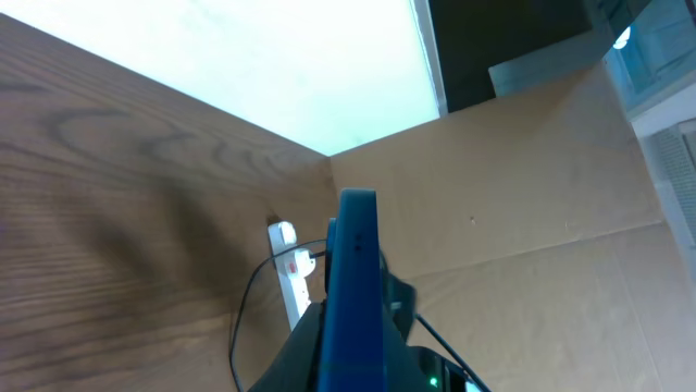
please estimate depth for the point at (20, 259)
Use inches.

around 11 inches

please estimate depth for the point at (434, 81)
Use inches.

around 29 inches

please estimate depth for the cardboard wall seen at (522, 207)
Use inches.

around 35 inches

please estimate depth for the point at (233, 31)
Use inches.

around 17 inches

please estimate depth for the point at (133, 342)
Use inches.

around 14 inches

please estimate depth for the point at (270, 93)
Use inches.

around 24 inches

